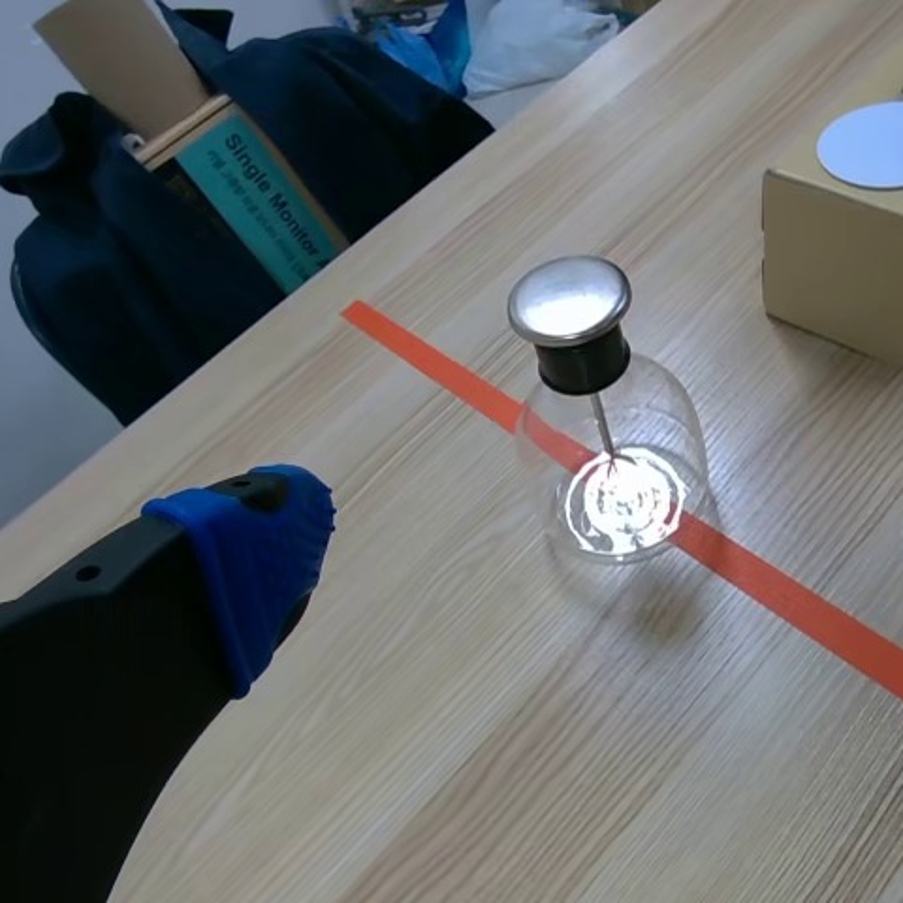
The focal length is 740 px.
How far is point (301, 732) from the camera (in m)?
0.38
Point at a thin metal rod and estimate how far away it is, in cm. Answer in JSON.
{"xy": [597, 403], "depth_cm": 32.6}
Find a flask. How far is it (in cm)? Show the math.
Location: (614, 497)
Edges: (516, 438), (678, 382)
Size in pixels = √((678 - 516)² + (438 - 382)²) = 171 px
True size ≈ 8.2 cm
Depth = focal length × true size / size in pixels = 740 × 8.2 / 171 = 35.5 cm
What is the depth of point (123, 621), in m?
0.07
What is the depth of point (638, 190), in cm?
56.9
